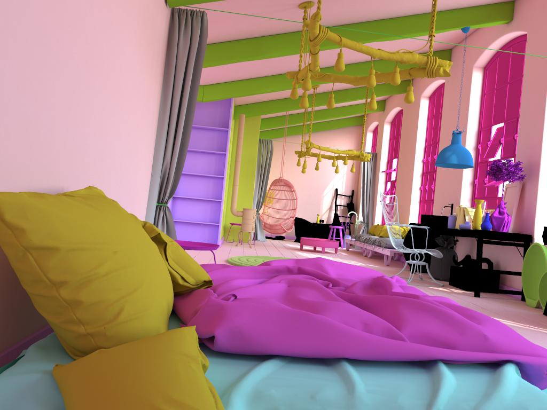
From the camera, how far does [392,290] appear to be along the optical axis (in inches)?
89.9

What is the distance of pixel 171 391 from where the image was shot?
1.23m

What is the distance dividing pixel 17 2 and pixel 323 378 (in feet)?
5.83

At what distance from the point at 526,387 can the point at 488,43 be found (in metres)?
6.95

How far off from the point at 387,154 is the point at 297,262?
1018cm

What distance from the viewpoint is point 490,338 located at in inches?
77.7

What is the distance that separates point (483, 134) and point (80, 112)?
688 cm

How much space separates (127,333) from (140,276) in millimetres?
219

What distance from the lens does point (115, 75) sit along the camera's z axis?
10.2 feet

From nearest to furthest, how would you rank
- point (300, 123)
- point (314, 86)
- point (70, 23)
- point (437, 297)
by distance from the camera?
point (70, 23)
point (437, 297)
point (314, 86)
point (300, 123)

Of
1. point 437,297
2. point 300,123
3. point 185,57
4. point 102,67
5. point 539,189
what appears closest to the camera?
point 437,297

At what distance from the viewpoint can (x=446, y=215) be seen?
328 inches

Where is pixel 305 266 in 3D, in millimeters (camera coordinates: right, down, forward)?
(217, 377, 3175)

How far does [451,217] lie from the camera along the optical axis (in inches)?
273

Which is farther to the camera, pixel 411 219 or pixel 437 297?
pixel 411 219

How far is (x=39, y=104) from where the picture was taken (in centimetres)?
204

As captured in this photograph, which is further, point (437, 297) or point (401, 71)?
point (401, 71)

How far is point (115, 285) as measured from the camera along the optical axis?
1.60 meters

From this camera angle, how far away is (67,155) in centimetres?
241

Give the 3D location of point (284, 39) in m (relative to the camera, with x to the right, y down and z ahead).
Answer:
(0.16, -2.36, 6.54)

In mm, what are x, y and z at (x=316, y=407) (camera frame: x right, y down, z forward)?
(136, 620, 1494)

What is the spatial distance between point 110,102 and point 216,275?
1.35 metres

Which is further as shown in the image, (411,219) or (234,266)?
(411,219)
